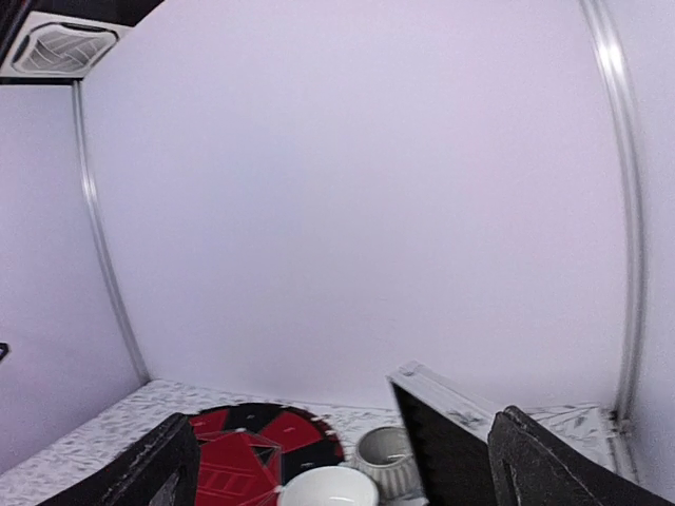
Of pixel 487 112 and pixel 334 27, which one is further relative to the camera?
pixel 334 27

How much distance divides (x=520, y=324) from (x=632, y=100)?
36.2 centimetres

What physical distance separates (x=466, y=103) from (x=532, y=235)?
0.683 feet

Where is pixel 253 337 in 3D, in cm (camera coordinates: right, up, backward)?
(-18.0, -18.2, -72.5)

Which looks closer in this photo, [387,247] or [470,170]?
[470,170]

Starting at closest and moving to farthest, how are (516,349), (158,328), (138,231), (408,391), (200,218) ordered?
1. (408,391)
2. (516,349)
3. (200,218)
4. (138,231)
5. (158,328)

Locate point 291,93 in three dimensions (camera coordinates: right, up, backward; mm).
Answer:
(-81, 267, -565)

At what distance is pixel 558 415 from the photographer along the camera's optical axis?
467mm

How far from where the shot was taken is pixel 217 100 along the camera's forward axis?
2.074 ft

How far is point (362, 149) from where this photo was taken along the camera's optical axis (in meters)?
0.538

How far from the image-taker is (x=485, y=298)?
510mm

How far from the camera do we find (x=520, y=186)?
45.3cm

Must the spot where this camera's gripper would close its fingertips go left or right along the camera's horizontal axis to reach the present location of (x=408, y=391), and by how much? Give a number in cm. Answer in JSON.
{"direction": "right", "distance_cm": 5.8}

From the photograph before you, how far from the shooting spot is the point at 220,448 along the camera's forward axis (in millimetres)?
581

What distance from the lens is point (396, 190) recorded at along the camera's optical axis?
20.94 inches

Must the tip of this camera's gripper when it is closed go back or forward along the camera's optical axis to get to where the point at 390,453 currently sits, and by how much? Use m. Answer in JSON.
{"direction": "forward", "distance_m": 0.354}

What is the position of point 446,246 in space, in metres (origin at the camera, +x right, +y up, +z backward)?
(0.159, 0.007, -0.518)

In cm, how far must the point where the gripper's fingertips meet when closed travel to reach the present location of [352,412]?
60.2

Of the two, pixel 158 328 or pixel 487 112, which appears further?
pixel 158 328

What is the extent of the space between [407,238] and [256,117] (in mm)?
340

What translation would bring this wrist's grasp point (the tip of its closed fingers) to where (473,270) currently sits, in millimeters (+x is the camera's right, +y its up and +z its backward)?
(197, 24, -416)

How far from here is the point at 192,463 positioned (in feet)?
0.301

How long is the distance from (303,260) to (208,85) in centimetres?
40.0

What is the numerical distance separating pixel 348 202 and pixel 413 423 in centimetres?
36.1

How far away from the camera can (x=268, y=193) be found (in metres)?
0.629

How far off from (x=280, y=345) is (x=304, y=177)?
0.335 meters

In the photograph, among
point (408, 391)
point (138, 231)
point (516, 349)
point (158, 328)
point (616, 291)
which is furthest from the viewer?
point (158, 328)
